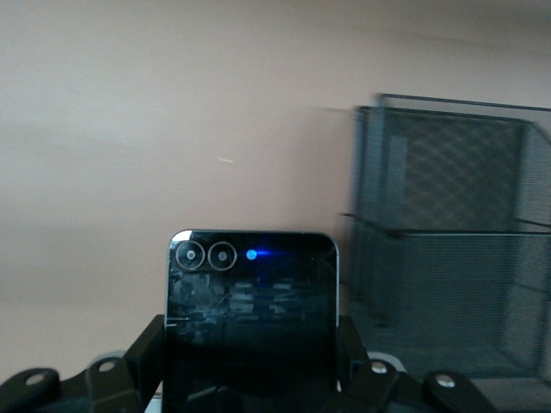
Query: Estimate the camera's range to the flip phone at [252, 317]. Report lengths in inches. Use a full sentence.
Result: The flip phone at [252, 317] appears at a camera distance of 5.6 inches.
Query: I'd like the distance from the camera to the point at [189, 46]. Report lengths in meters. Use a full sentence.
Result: From the viewpoint of this photo, the point at [189, 46] is 0.384 meters away.
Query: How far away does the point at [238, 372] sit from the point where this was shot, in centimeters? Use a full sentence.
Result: The distance from the camera to the point at [238, 372] is 14.1 centimeters.
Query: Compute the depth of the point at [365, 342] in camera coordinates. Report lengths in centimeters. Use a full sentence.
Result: The distance from the camera to the point at [365, 342] is 35.1 centimeters.
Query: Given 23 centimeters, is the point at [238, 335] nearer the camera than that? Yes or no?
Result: yes
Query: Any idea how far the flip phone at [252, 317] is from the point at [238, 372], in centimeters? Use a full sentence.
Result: As the crow flies, the flip phone at [252, 317] to the point at [238, 372] is 2.4 centimeters.
